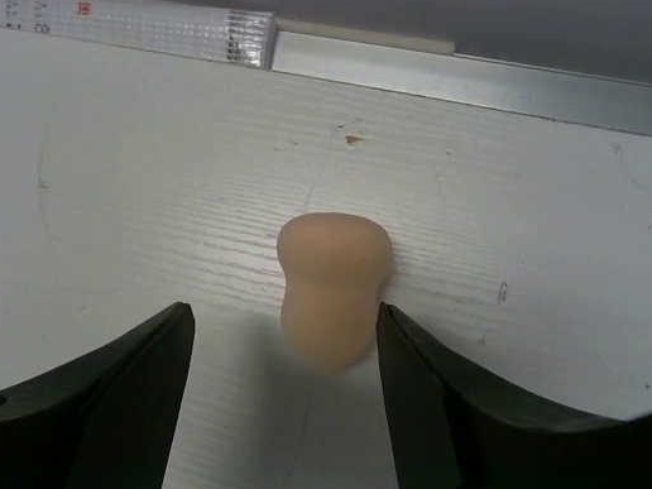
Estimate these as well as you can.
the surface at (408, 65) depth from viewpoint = 20.5 centimeters
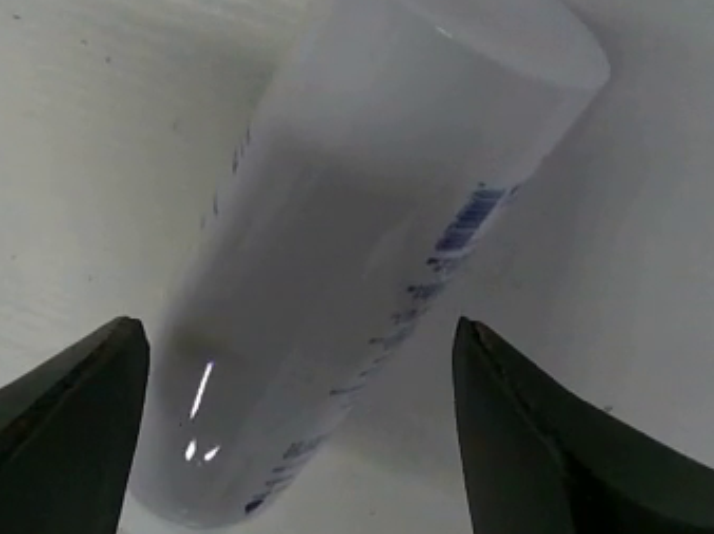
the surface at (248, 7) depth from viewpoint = 14.8 centimeters
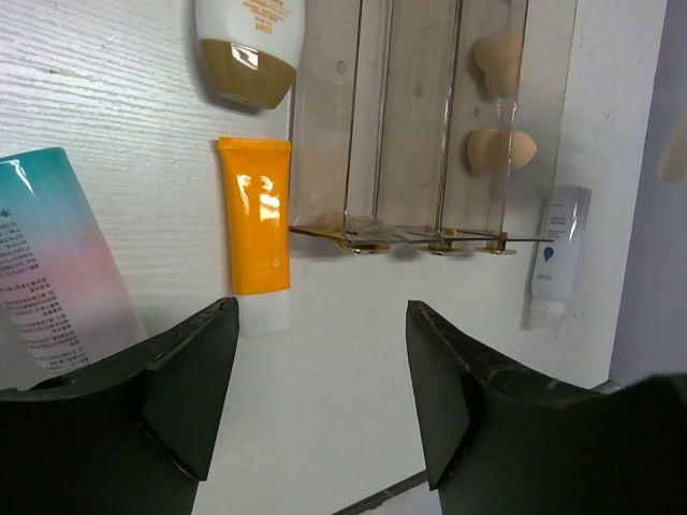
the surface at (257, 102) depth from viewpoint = 23.1 centimeters
